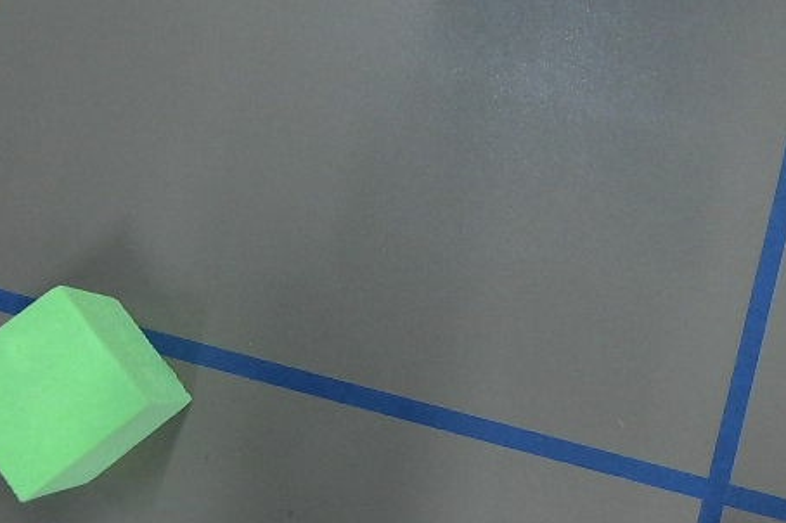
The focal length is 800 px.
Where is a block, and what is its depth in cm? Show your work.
Position in the image: (66, 385)
Edge pixels: (10, 319), (114, 460)
Size in the image = sqrt((114 - 10)**2 + (460 - 319)**2) = 175 px
Actual size ~ 7.3 cm
Depth = focal length * actual size / size in the image = 800 * 7.3 / 175 = 33.4 cm
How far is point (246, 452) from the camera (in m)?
0.368
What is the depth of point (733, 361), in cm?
37.4
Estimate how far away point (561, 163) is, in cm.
38.2
